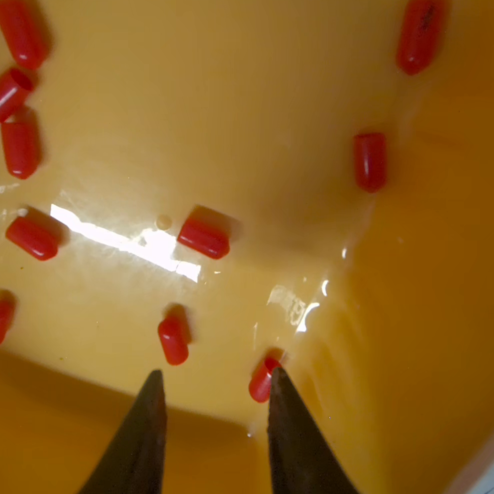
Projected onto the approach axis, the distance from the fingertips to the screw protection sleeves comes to 4.0 centimeters.
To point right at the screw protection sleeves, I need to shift 0.5 centimeters left and 2.1 centimeters up.
